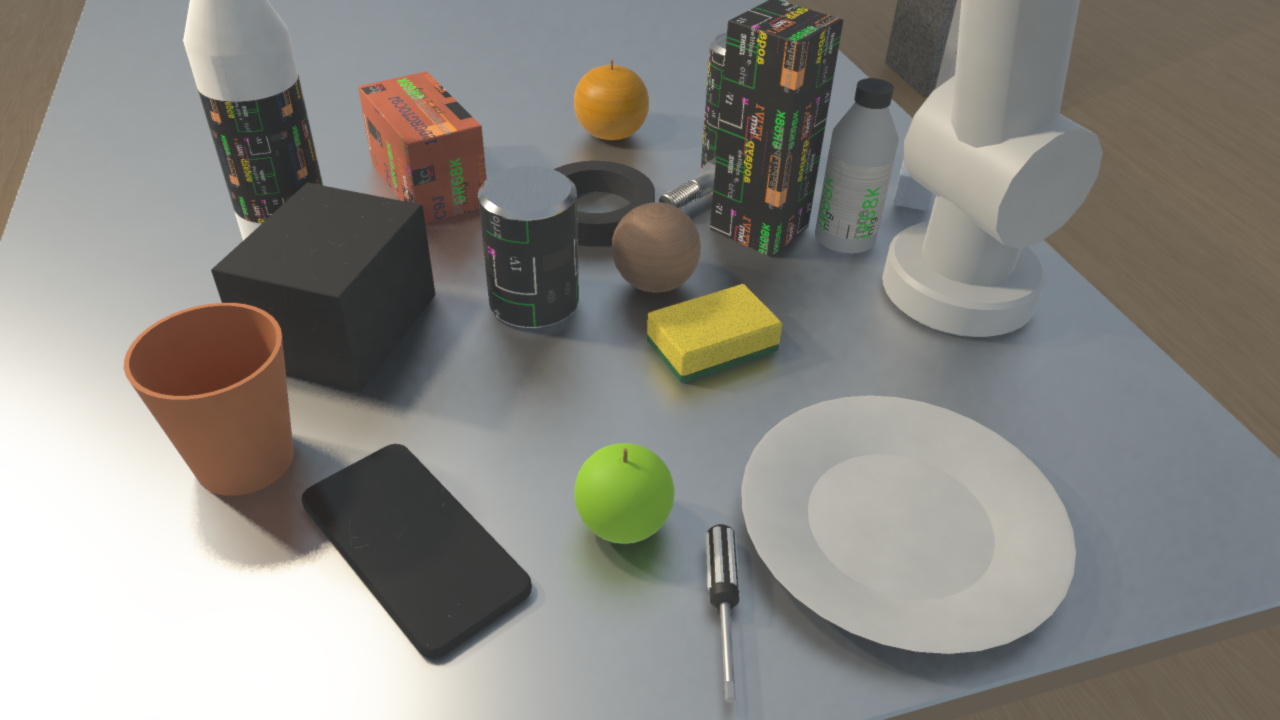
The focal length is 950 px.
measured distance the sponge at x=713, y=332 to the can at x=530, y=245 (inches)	6
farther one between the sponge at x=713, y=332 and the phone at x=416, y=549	sponge
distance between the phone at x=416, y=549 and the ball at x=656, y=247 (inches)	12
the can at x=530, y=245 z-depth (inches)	28
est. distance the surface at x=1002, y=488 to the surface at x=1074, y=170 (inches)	10
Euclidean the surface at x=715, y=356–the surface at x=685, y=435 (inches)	3
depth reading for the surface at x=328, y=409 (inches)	27
